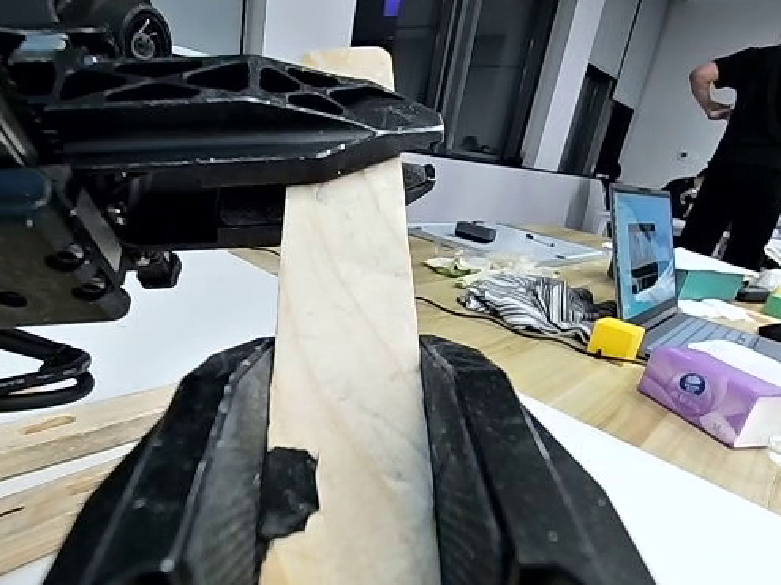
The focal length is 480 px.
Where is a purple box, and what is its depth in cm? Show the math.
Position in the image: (713, 394)
Endpoints: (696, 426), (724, 364)
Apparent size = √((724 − 696)² + (426 − 364)²) = 68 px
Real size ≈ 7.1 cm
Distance from the camera = focal length × real size / apparent size = 480 × 7.1 / 68 = 50.1 cm
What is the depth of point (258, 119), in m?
0.103
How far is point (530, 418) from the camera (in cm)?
6.6
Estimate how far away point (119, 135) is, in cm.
10.2
